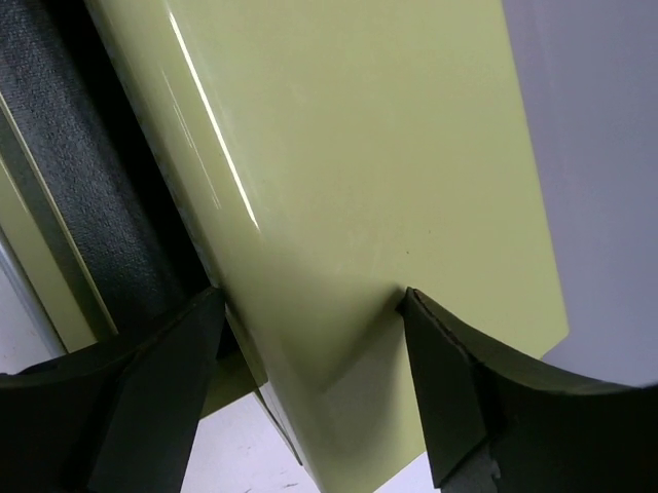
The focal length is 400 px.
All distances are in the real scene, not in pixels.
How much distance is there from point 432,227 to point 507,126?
0.182 feet

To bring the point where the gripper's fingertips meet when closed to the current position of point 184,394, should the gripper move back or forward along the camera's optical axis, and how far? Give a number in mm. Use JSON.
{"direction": "back", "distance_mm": 36}

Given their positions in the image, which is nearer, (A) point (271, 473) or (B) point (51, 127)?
(B) point (51, 127)

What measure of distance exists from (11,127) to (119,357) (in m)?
0.176

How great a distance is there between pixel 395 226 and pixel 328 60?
0.060 m

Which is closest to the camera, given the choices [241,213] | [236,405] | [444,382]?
[444,382]

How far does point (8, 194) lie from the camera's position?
0.483 feet

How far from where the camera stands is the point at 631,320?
36.9 centimetres

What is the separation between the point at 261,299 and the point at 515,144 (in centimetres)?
12.3

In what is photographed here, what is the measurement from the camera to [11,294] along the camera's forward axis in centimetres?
26.5

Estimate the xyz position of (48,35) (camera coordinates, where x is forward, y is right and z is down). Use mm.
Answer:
(193, -136, -105)

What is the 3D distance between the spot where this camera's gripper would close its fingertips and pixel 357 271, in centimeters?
2.1

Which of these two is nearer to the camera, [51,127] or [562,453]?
[562,453]

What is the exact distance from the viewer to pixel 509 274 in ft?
0.571

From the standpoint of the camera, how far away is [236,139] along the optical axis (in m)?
0.120

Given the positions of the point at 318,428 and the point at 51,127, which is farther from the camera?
the point at 51,127

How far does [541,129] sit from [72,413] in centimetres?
41.0

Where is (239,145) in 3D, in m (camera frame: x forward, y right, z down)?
(0.120, -0.027, -0.032)

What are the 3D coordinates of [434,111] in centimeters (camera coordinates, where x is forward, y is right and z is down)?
(14.8, 3.9, -5.2)

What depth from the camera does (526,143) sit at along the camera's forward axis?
0.560 ft

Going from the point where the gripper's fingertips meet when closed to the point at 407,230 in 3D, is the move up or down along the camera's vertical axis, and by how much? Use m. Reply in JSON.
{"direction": "up", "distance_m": 0.025}

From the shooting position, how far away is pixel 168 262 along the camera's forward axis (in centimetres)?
22.9

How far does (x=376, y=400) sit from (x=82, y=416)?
0.105 m

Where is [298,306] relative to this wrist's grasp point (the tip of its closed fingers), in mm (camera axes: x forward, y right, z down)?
(-16, -4, 1)

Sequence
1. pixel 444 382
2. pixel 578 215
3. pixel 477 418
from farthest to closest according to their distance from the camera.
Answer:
pixel 578 215 > pixel 444 382 > pixel 477 418

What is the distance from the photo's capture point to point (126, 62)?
11.6 centimetres

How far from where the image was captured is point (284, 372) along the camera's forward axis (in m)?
0.136
